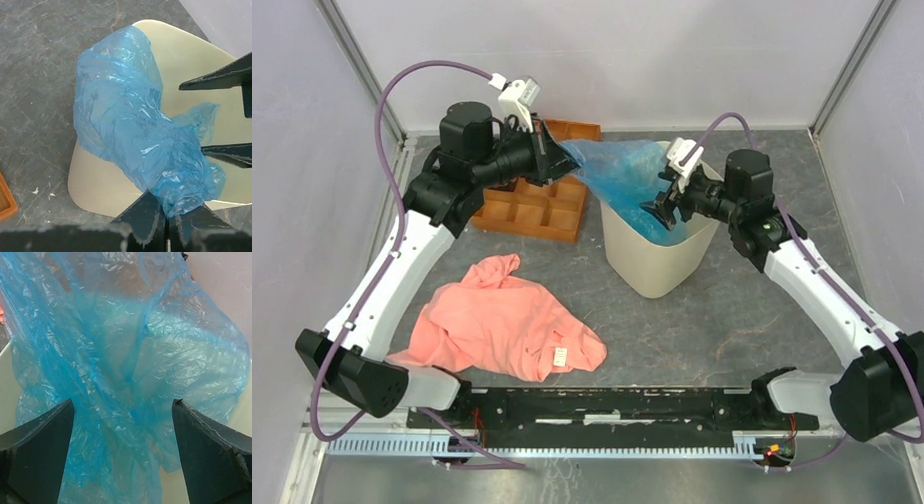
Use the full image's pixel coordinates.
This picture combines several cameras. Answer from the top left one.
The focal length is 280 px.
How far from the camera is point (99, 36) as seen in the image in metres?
0.633

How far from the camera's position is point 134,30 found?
1.053 ft

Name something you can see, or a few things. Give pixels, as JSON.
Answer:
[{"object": "bag", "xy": [133, 130]}]

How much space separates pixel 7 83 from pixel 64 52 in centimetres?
12.8

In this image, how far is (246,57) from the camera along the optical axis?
25.8 cm

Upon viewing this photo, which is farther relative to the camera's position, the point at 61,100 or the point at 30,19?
the point at 30,19

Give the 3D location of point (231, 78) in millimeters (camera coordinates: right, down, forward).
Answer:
(108, -49, 273)

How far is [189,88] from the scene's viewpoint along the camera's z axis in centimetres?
29.8

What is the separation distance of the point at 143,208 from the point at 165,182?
23 millimetres

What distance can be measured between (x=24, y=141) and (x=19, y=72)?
0.129 metres

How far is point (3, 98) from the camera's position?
50.6 cm

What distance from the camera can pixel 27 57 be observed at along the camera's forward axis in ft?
1.810

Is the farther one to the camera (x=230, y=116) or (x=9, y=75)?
(x=9, y=75)

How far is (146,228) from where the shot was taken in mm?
71

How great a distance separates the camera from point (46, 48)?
1.884 ft

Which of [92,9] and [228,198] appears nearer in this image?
[228,198]

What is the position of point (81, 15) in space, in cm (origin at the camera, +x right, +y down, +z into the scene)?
(-9.4, -24.0, 63.8)

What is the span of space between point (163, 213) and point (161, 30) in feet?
0.958
